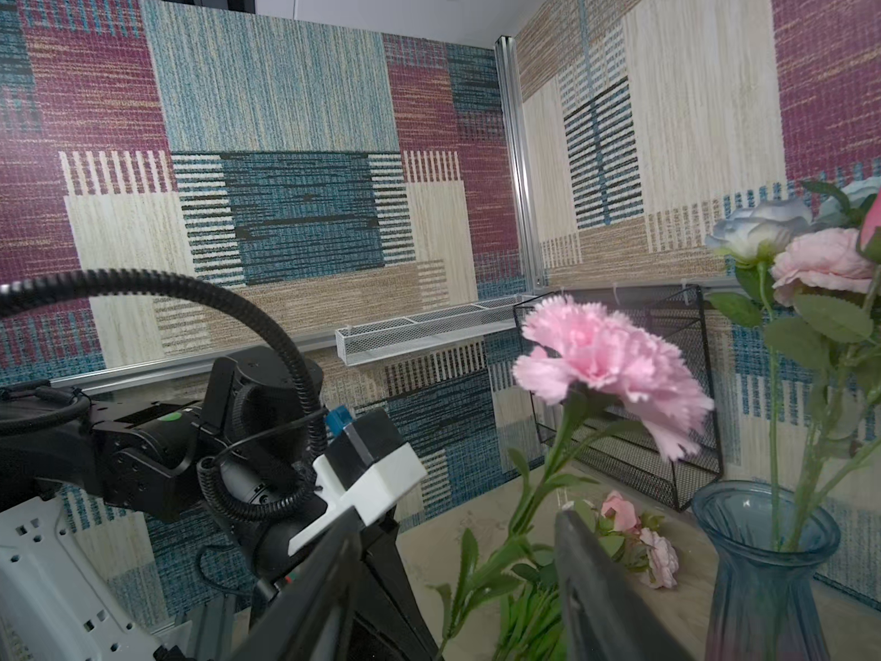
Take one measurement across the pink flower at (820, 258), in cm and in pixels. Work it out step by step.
True size ~ 4.6 cm
Edge pixels: (816, 232), (825, 288)
Size in the image = sqrt((825 - 816)**2 + (288 - 232)**2) = 57 px
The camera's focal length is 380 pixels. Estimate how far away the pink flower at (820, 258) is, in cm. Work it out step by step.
Depth = focal length * true size / size in the image = 380 * 4.6 / 57 = 30.7 cm
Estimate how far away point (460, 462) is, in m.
0.883
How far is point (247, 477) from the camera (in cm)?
27.8
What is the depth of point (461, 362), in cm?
87.5
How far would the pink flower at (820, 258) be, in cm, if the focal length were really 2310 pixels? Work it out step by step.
Depth = focal length * true size / size in the image = 2310 * 4.6 / 57 = 186.4 cm
